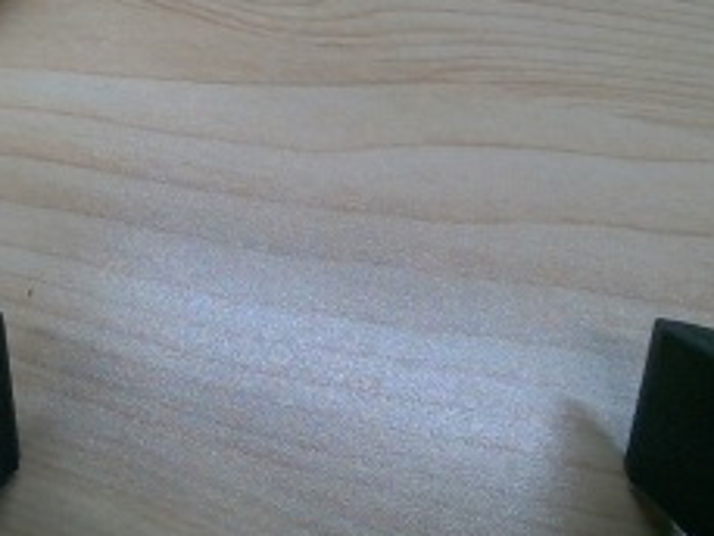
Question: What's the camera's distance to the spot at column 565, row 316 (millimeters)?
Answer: About 109 millimeters.

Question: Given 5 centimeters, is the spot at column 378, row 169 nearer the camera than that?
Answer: No.

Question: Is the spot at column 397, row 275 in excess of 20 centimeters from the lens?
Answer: No.

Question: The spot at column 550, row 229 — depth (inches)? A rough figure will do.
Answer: About 5 inches.

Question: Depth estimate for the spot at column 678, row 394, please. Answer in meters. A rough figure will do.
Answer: About 0.08 meters.

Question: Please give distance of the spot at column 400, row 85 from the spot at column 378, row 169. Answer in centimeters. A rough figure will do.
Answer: About 2 centimeters.

